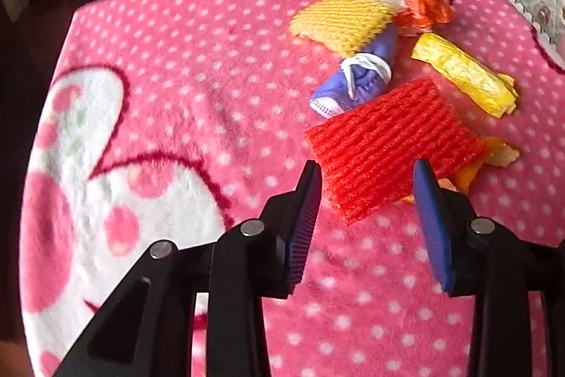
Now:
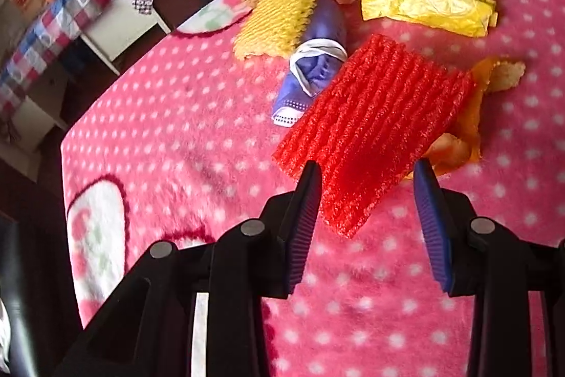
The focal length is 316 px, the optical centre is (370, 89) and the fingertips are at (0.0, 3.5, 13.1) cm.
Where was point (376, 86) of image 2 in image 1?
[413, 119]
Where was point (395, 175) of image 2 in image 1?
[404, 193]
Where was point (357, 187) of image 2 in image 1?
[371, 188]
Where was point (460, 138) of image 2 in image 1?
[455, 187]
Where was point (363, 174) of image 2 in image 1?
[379, 181]
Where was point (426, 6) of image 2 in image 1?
[466, 73]
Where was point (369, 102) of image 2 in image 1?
[403, 129]
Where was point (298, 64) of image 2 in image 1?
[351, 68]
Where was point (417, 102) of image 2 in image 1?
[438, 146]
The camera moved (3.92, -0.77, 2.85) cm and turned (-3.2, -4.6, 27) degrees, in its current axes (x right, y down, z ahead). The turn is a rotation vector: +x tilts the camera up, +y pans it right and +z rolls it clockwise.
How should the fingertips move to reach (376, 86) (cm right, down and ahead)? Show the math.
Match in image 1: (413, 119)
Lens distortion: small
With the camera's turn undone = (413, 119) rotated by (3.2, 4.6, -27) degrees = (443, 73)
Parallax in x = 443 − 376 = 67 px
Pixels from centre = 443 − 370 = 73 px
Depth = (focal length × move right − pixels from centre × move ahead) / parallax = (316 × 3.92 − 73 × 2.85) / 67 = (1238.72 − 208.05) / 67 = 1030.67 / 67 = 15.4 cm
Right of the camera = (x − centre x) × depth / focal length = (376 − 370) × 15.4 / 316 = 0.3 cm
Down from the camera = (y − centre y) × depth / focal length = (86 − 89) × 15.4 / 316 = -0.1 cm
From the fingertips = (right, down, depth) − fingertips = (0.3, -0.1, 15.4) − (0.0, 3.5, 13.1) = (0.3, -3.6, 2.3) cm
Between the fingers? no
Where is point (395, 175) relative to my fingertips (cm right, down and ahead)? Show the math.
Match in image 1: (404, 193)
Lens distortion: small
With the camera's turn undone = (404, 193) rotated by (3.2, 4.6, -27) degrees = (468, 143)
Parallax in x = 468 − 395 = 73 px
Pixels from centre = 468 − 370 = 98 px
Depth = (focal length × move right − pixels from centre × move ahead) / parallax = (316 × 3.92 − 98 × 2.85) / 73 = (1238.72 − 279.3) / 73 = 959.42 / 73 = 13.1 cm
Right of the camera = (x − centre x) × depth / focal length = (395 − 370) × 13.1 / 316 = 1.0 cm
Down from the camera = (y − centre y) × depth / focal length = (175 − 89) × 13.1 / 316 = 3.6 cm
From the fingertips = (right, down, depth) − fingertips = (1.0, 3.6, 13.1) − (0.0, 3.5, 13.1) = (1.0, 0.1, 0.0) cm
Between the fingers? yes
